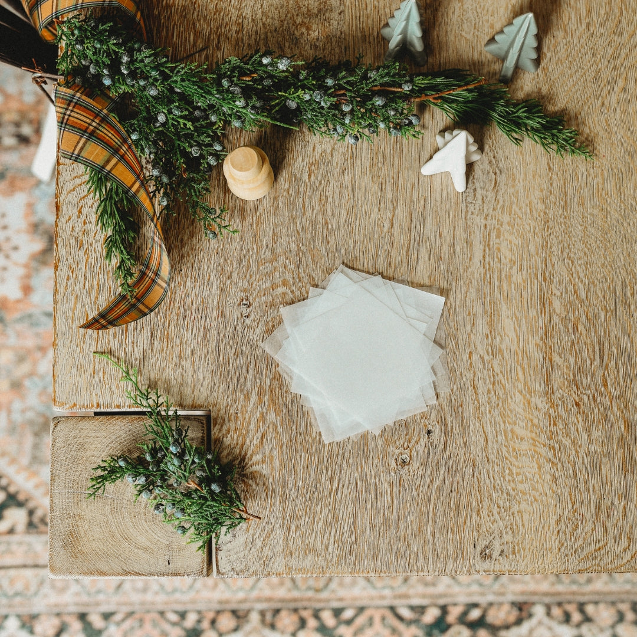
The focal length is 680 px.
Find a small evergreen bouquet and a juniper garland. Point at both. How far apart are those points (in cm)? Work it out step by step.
Small evergreen bouquet: pixel (174, 472), depth ≈ 51.1 cm
Juniper garland: pixel (260, 100), depth ≈ 51.4 cm
Gap across the image ≈ 28.8 cm
Depth gap = 51.4 - 51.1 = 0.3 cm
Straight-line distance = √(gap across the image² + depth gap²) = √(28.8² + 0.3²) = 28.8 cm
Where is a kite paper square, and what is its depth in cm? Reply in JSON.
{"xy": [361, 352], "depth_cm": 53.7}
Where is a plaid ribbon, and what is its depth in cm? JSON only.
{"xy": [124, 170], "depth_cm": 50.3}
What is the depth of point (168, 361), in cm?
54.0
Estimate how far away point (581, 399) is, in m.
0.538
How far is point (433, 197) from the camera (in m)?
0.544
